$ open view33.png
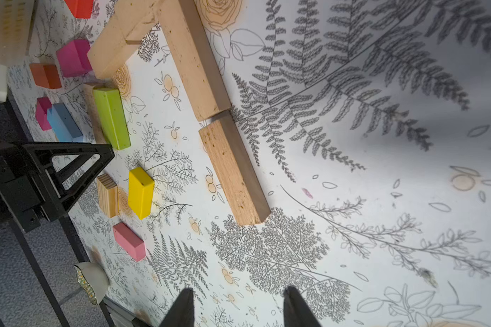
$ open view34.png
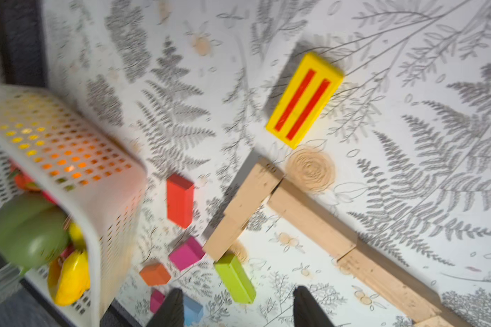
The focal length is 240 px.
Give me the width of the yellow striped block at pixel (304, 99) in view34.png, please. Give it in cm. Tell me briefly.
About 2.8 cm.
